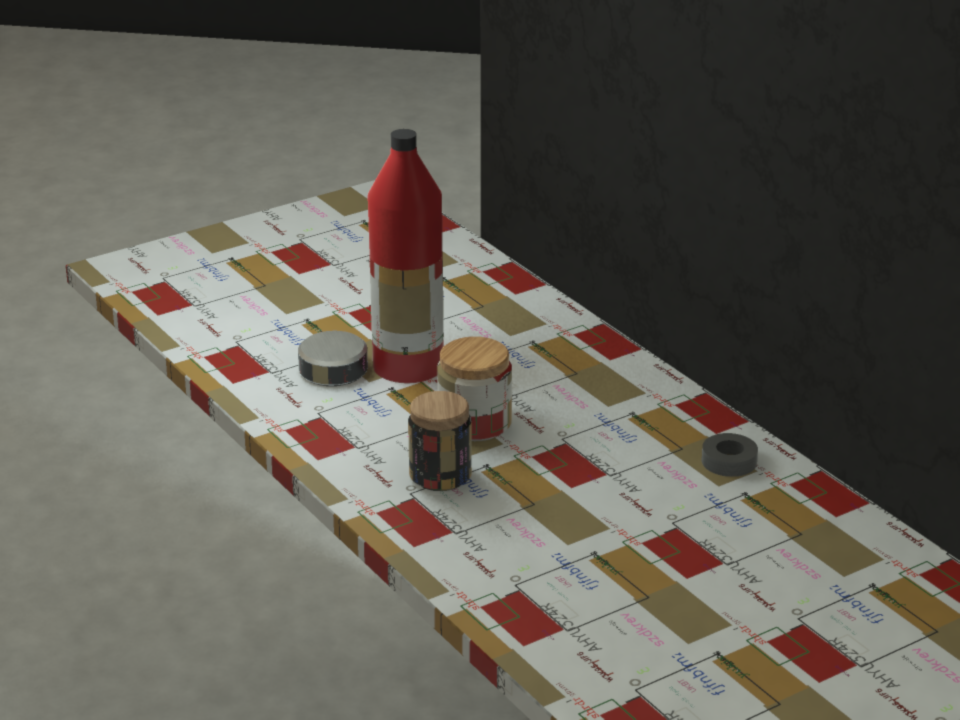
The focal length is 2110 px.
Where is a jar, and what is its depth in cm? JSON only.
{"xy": [479, 382], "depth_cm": 241.8}
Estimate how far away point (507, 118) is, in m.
3.097
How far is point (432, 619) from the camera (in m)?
2.192
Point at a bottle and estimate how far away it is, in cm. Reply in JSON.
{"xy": [406, 265], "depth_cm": 249.6}
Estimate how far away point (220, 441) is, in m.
4.178
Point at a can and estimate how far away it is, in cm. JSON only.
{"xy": [332, 358], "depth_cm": 255.9}
